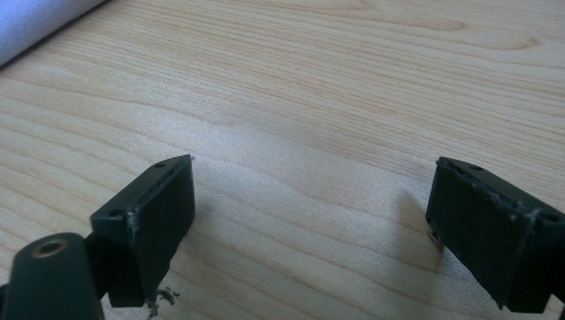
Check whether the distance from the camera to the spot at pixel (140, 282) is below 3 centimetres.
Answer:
no
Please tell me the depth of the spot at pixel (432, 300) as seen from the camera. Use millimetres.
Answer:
89
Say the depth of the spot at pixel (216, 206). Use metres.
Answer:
0.103
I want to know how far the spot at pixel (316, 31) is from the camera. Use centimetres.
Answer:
14.5
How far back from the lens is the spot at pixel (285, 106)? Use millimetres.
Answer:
123
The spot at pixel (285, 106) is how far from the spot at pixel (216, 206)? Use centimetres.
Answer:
5.1
